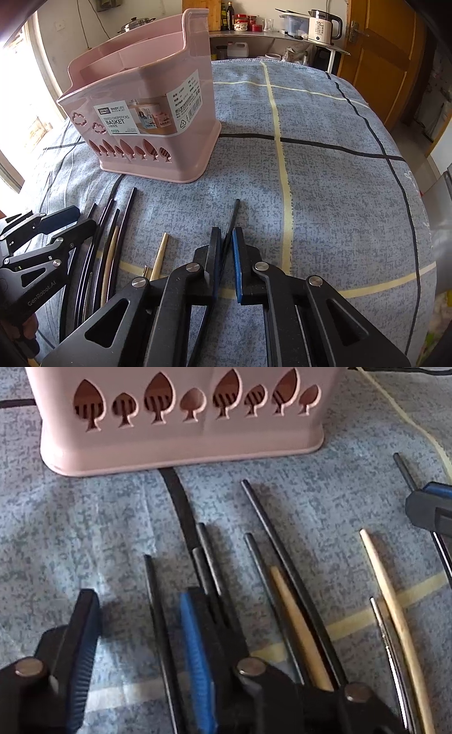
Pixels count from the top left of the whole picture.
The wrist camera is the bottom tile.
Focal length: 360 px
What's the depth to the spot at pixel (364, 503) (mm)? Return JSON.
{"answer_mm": 169}
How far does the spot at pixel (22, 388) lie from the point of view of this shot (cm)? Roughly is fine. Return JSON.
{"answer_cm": 16}
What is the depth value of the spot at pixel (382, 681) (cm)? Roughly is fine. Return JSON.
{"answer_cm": 13}
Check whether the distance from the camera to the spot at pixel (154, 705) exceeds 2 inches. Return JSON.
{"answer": true}
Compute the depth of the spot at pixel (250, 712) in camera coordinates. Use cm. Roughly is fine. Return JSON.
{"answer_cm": 7}
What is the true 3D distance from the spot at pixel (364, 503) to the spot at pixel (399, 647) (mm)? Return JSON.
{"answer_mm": 71}
